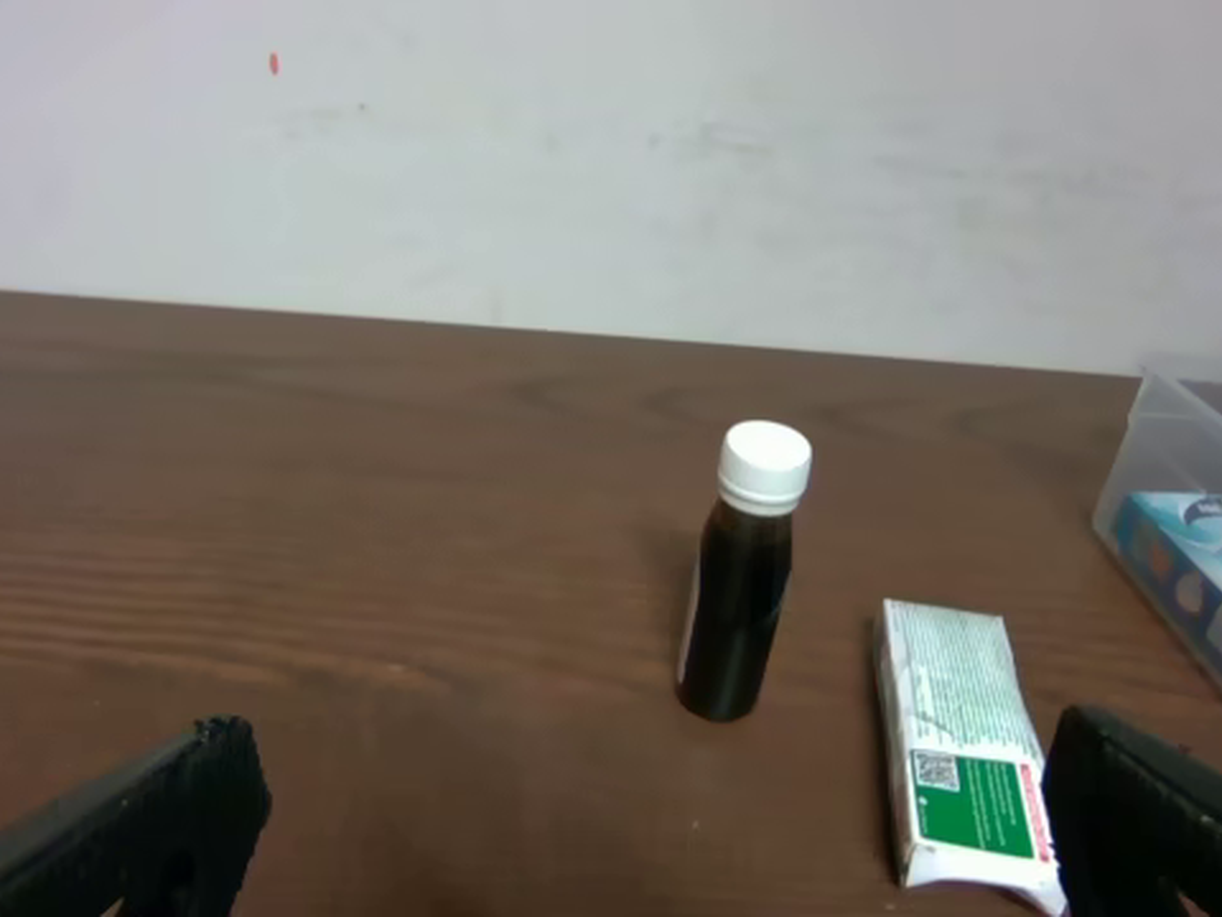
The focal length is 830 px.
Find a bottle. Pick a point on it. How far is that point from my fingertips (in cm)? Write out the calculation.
Where the fingertips would meet: pixel (627, 753), depth ≈ 9.5 cm
Bottle: pixel (744, 561), depth ≈ 28.1 cm
Forward = object depth − fingertip depth = 28.1 − 9.5 = 18.6 cm
Right of the fingertips ≈ 3.8 cm
Down from the fingertips ≈ 0.1 cm
Straight-line distance = √(forward² + right² + down²) = √(18.6² + 3.8² + 0.1²) = 19.0 cm
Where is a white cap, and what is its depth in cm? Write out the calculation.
Pixel: (767, 447)
Edges: (752, 514), (774, 425)
Apparent size = √((774 − 752)² + (514 − 425)²) = 92 px
Physical size ≈ 3.1 cm
Distance from the camera = focal length × physical size ÷ apparent size = 830 × 3.1 ÷ 92 = 28.0 cm
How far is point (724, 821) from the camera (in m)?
0.277
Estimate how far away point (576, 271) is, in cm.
58.5
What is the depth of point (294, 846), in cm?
25.6
